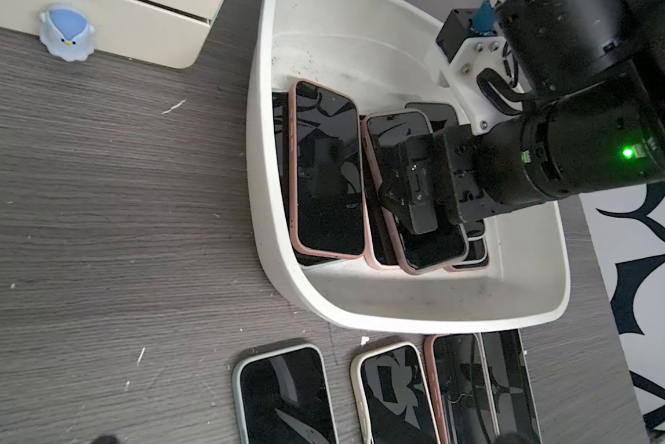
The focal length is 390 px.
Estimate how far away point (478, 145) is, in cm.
28.1
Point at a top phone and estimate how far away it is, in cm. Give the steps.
Location: (324, 136)
Edge pixels: (322, 86), (328, 257)
Size in the image = sqrt((328 - 322)**2 + (257 - 86)**2) = 171 px
Real size ~ 15.0 cm
Depth = focal length * real size / size in the image = 390 * 15.0 / 171 = 34.2 cm
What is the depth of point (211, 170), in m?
0.305
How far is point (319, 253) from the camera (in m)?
0.317
